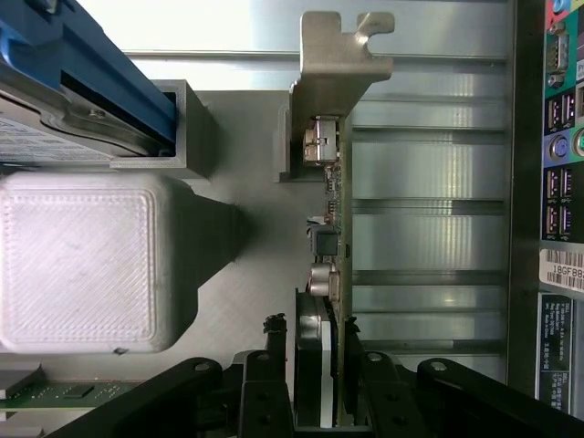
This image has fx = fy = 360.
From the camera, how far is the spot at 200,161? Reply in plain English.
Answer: The picture puts the spot at 200,161 at a depth of 17 centimeters.
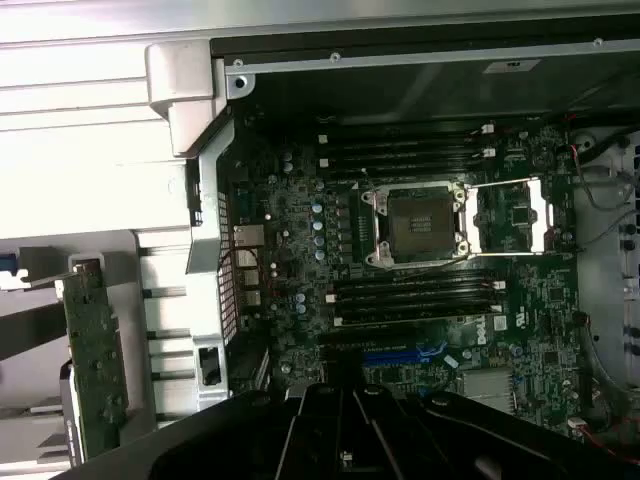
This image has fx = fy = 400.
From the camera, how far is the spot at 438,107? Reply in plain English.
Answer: The picture puts the spot at 438,107 at a depth of 32 centimeters.
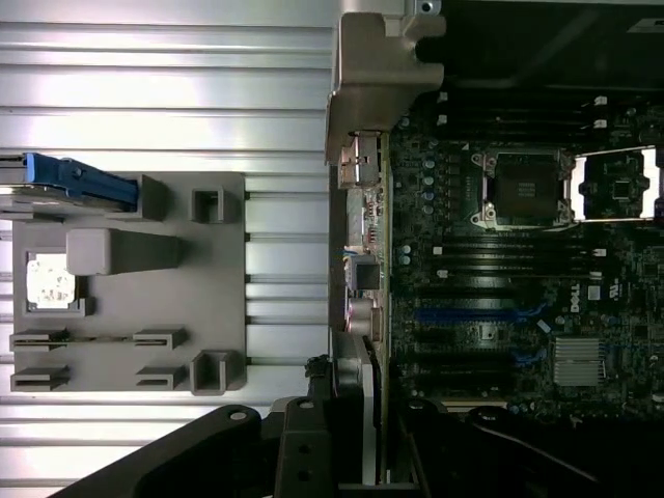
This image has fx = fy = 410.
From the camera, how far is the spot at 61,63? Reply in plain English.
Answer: The picture puts the spot at 61,63 at a depth of 39 centimeters.
